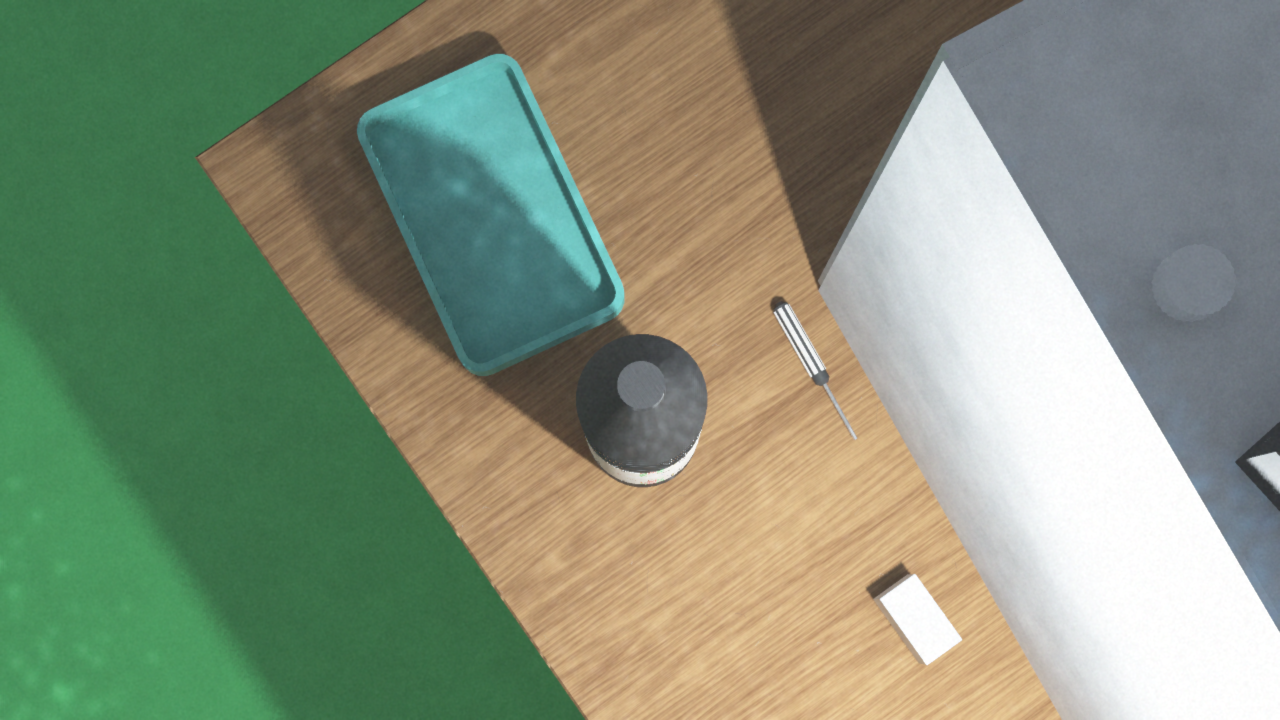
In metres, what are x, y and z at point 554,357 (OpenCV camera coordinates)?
(-0.068, -0.002, 1.438)

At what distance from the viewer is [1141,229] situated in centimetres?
82.3

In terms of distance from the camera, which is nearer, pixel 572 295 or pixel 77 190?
pixel 572 295

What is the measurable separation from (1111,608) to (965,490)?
0.790 ft

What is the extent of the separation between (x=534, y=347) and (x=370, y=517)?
3.057 feet

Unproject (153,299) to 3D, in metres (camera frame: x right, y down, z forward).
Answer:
(-0.627, -0.078, 2.320)

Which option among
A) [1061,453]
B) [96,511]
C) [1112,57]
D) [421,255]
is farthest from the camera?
[96,511]

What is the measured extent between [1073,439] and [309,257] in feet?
2.336

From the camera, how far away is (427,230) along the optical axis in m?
1.449

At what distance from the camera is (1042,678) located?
4.550 ft

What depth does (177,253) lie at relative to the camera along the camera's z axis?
7.639 ft

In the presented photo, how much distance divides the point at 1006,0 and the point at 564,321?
449mm

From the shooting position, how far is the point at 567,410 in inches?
56.38

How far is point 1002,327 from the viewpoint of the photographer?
38.35 inches

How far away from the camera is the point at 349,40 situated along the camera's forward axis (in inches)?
93.14

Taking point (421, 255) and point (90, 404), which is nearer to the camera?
point (421, 255)

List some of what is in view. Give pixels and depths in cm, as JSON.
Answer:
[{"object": "box", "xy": [917, 619], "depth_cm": 136.6}, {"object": "bottle", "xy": [642, 408], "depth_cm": 111.9}]

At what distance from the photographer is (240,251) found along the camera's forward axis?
7.639 ft
